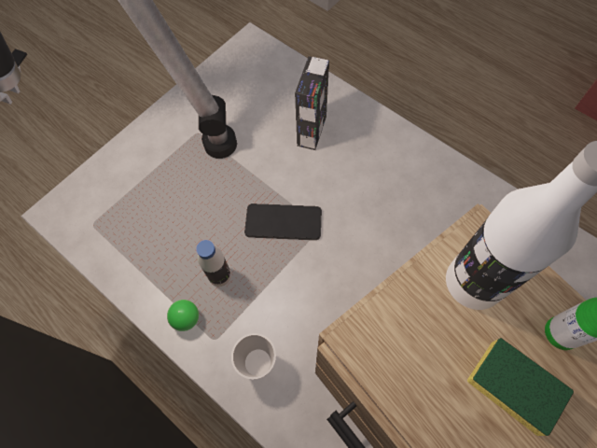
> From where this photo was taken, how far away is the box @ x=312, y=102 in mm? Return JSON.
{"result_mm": 889}
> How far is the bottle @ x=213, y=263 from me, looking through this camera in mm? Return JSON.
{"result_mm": 809}
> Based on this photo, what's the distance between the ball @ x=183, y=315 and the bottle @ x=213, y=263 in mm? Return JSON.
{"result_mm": 111}
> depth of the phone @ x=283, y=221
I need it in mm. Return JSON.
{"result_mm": 954}
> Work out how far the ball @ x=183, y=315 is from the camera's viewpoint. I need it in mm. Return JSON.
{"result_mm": 831}
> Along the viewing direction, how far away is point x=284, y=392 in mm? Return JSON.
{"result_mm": 827}
